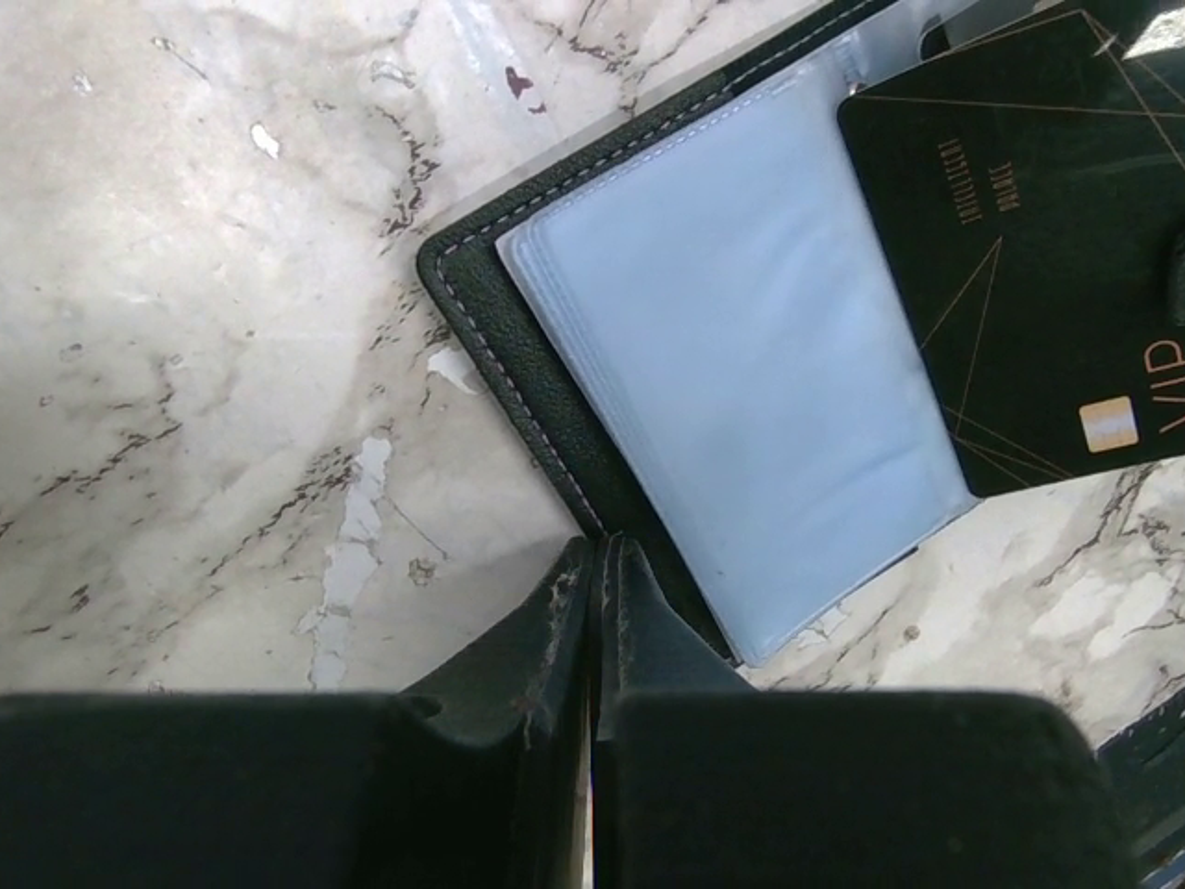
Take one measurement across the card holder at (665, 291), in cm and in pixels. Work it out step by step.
Actual span: about 9.8 cm
Edges: (672, 100), (927, 535)
Apparent span = sqrt((927 - 672)^2 + (535 - 100)^2) = 504 px
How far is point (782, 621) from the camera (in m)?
0.16
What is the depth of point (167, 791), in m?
0.03
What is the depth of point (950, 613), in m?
0.18
